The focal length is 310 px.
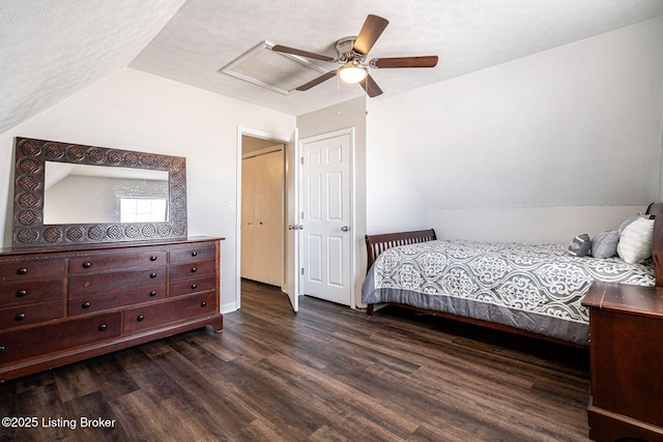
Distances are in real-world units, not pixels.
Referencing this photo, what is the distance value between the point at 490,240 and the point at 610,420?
9.91 feet

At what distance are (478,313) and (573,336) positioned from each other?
636mm

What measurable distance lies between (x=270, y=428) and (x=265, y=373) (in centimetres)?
56

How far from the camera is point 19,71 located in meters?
1.34

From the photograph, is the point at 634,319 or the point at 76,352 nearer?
the point at 634,319

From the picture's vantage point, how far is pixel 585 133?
296 cm

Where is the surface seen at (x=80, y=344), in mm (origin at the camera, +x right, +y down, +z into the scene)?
(-1750, 859, 2188)

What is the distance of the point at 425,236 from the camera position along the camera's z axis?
14.5ft

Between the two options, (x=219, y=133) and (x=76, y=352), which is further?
(x=219, y=133)

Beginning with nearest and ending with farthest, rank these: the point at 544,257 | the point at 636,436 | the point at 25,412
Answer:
the point at 636,436
the point at 25,412
the point at 544,257

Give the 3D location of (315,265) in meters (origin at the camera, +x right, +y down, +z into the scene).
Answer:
(-0.21, 0.58, 4.08)

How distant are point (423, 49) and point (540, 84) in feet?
3.88

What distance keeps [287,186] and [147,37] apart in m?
2.21

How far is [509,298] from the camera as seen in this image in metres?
2.45

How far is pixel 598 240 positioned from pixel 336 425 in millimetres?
2587

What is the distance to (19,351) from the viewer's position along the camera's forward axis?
1967 millimetres

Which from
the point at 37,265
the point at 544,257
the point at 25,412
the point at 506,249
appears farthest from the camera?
the point at 506,249

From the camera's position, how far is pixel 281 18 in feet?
6.89

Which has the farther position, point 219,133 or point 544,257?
point 219,133

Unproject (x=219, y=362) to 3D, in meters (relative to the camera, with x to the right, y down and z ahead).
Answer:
(-0.82, 1.03, 2.29)

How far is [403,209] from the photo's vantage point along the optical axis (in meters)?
4.23

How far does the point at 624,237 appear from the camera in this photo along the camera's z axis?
2398 millimetres

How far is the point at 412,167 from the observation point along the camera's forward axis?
4.23 m
